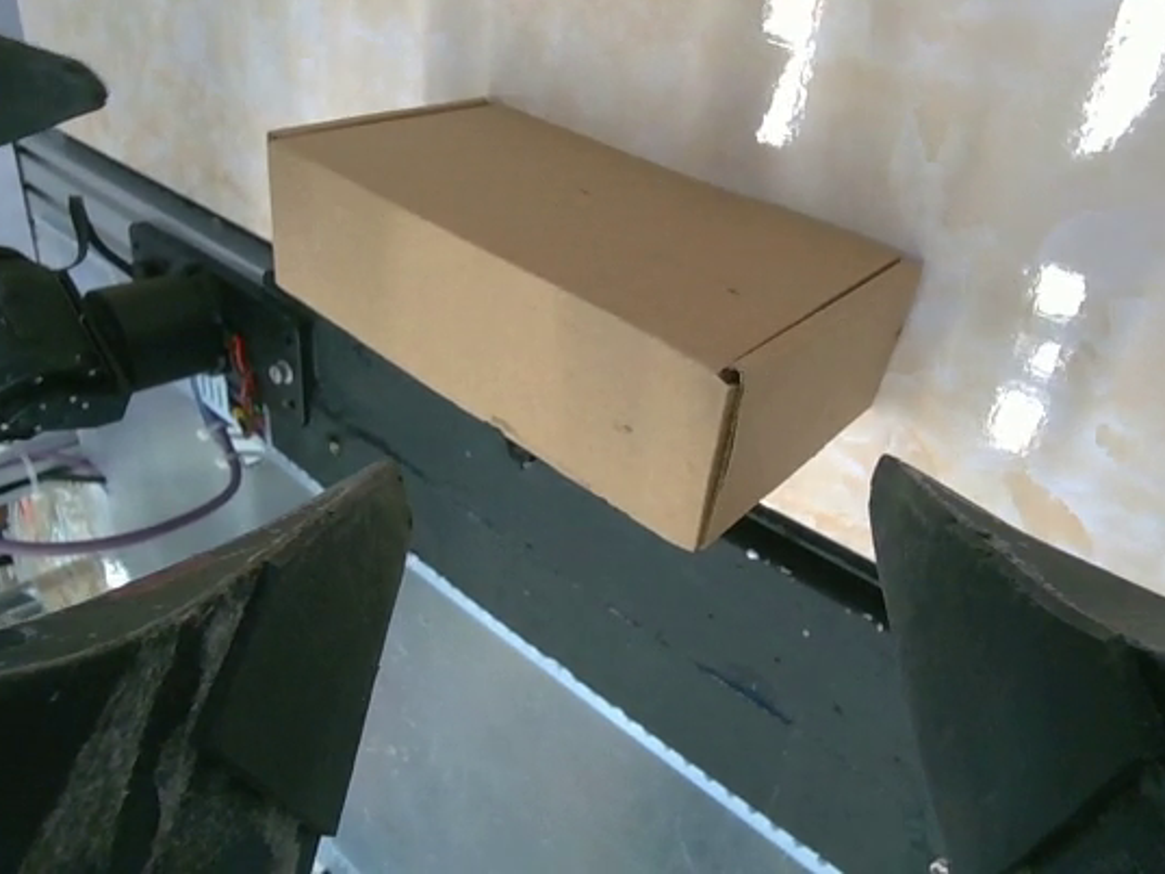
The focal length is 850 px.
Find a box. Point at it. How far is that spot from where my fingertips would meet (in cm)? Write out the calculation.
Where the fingertips would meet: pixel (640, 476), depth: about 14.9 cm
Box: pixel (669, 332), depth: about 19.1 cm
Ahead = object depth - fingertip depth = 19.1 - 14.9 = 4.2 cm
Right of the fingertips: about 0.5 cm
Down from the fingertips: about -2.6 cm
Distance = sqrt(ahead^2 + right^2 + down^2) = sqrt(4.2^2 + 0.5^2 + (-2.6)^2) = 5.0 cm
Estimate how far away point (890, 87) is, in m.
0.234
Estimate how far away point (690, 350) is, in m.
0.185
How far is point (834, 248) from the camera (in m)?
0.241
